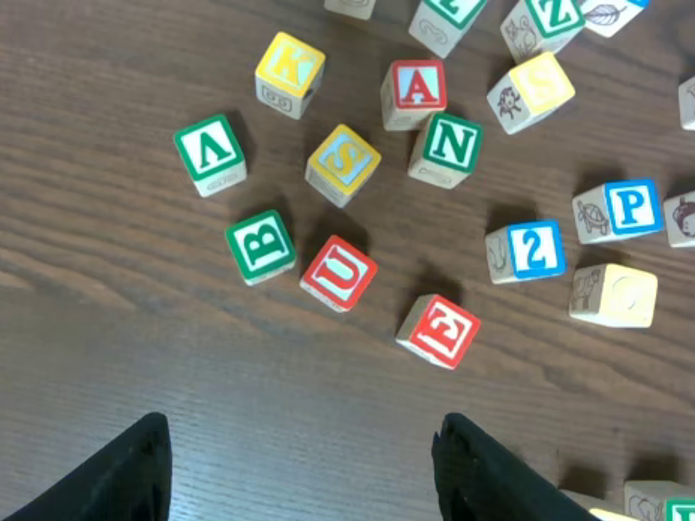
- If you crop this photo a little at a time from the top edge, which of the separate green-bordered cube at (210, 150) or the red-bordered cube at (343, 270) gets cut off first?
- the separate green-bordered cube
- In 'from the camera, the red-bordered cube at (343, 270) is on the ___ of the separate green-bordered cube at (210, 150)', which option is incorrect, right or left?
- left
- In image coordinates where x increases rightward, what sign, positive or negative, does the horizontal displacement from the red-bordered cube at (343, 270) to the separate green-bordered cube at (210, 150) have?
- negative
- Treating the picture as a map oriented with north at the top, which is further south: the separate green-bordered cube at (210, 150) or the red-bordered cube at (343, 270)?
- the red-bordered cube
